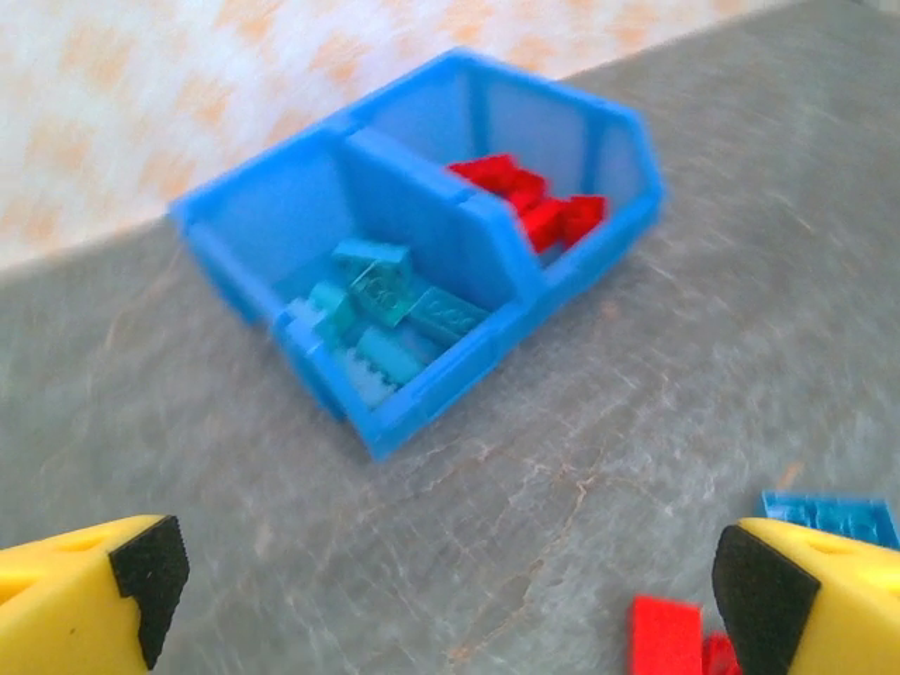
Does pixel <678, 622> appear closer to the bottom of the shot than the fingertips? Yes.
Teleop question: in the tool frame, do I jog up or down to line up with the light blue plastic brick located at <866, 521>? Down.
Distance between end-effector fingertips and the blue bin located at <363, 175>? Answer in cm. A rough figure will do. 40 cm.
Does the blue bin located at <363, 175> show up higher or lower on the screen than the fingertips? Higher.
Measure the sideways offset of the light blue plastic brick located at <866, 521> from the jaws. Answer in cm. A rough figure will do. 23 cm to the right.
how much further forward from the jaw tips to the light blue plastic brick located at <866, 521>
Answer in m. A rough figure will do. 0.16 m.
